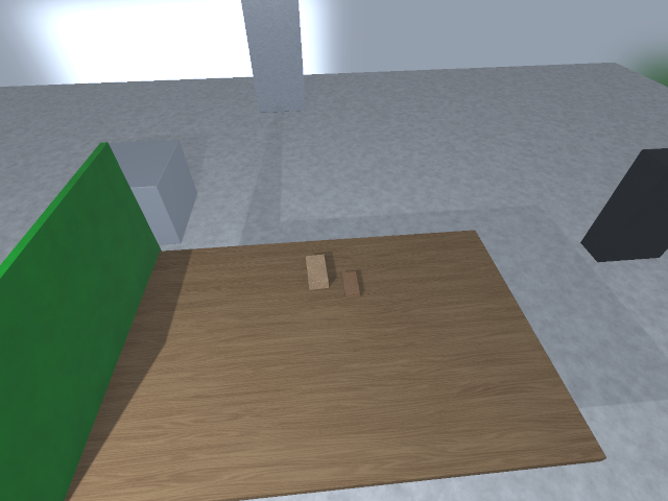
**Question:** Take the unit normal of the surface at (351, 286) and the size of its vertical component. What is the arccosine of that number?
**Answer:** 1°.

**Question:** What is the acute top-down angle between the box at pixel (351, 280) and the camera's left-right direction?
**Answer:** 84°.

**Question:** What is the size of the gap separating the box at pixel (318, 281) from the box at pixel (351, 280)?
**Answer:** 4.9 centimetres.

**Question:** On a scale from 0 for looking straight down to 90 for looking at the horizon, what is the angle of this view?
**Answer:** 46°.

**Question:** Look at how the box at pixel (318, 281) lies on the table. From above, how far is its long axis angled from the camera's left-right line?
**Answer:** 82°.

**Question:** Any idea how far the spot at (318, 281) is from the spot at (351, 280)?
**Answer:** 10.8 centimetres.

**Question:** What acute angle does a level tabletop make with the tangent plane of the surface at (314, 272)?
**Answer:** 0°.

